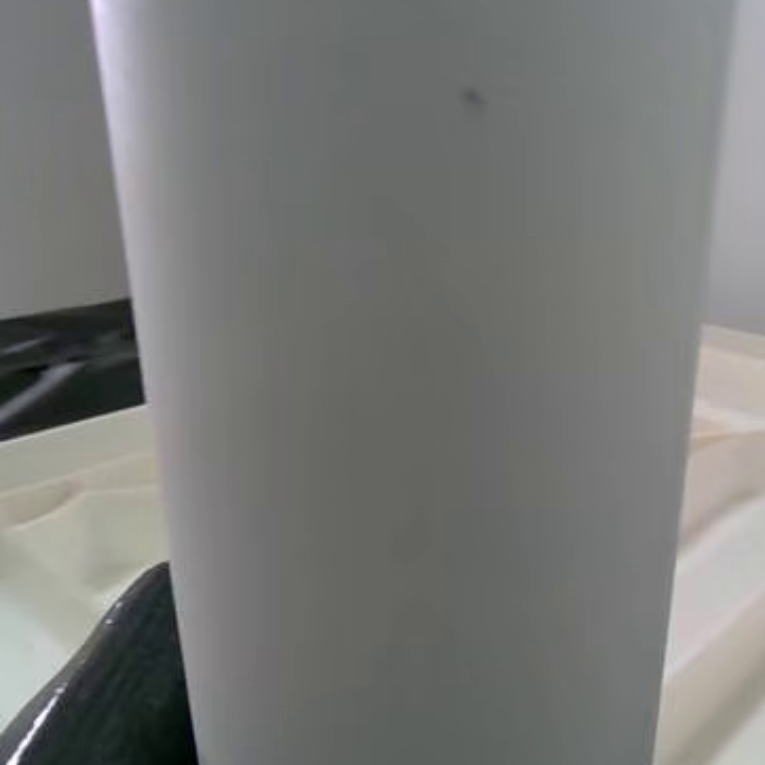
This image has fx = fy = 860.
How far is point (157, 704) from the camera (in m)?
0.062
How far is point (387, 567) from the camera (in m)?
0.055
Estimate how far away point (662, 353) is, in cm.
5.9
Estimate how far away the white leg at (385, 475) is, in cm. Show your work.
Physical size ≈ 3.7 cm
Opposite edges: (163, 475), (681, 475)
Size in pixels = 681 − 163 = 518 px
Distance from the camera = focal length × physical size / size in pixels = 860 × 3.7 / 518 = 6.1 cm
